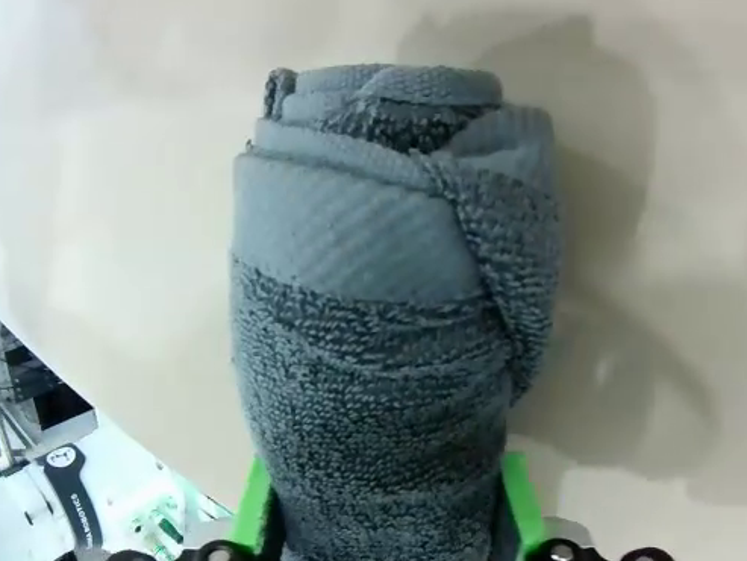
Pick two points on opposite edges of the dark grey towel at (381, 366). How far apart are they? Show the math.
Actual size ~ 6.3 cm
Edge pixels: (235, 366), (537, 366)
Apparent size = 537 - 235 = 302 px
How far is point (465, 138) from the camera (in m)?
0.09
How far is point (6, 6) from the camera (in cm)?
31.4
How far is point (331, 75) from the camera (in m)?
0.10
